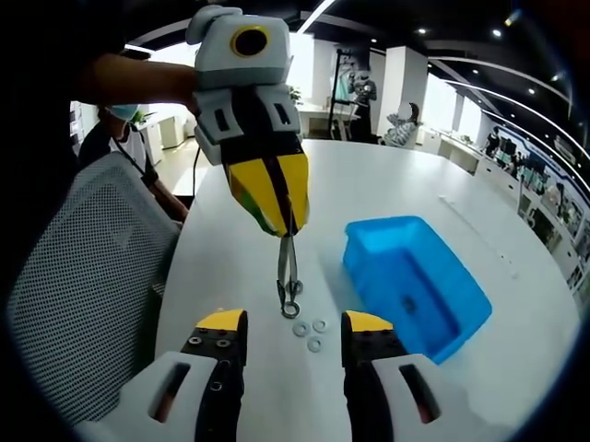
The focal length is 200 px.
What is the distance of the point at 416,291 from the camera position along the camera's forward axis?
193 millimetres

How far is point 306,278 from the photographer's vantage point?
21.1 centimetres

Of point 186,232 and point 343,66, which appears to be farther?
point 343,66

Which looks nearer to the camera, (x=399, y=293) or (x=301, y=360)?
(x=301, y=360)

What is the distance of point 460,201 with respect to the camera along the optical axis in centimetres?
41.1

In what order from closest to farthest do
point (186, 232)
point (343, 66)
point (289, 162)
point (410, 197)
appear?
point (289, 162), point (186, 232), point (410, 197), point (343, 66)

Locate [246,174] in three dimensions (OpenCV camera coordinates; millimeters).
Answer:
(-28, -28, 104)

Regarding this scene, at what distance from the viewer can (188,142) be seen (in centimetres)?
349.7

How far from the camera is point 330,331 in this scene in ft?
0.53

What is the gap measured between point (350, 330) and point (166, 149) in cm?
444.0

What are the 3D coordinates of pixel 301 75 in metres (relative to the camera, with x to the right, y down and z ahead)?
(0.108, -2.959, 3.028)

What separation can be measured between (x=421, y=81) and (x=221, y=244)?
5.00m

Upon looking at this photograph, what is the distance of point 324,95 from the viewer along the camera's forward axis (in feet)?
10.84

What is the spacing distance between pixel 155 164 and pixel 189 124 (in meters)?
1.71

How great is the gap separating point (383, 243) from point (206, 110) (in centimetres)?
24.2

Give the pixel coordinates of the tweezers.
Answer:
[287,262]

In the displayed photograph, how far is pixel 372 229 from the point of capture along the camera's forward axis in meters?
0.22

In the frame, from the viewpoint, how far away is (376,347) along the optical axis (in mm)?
66
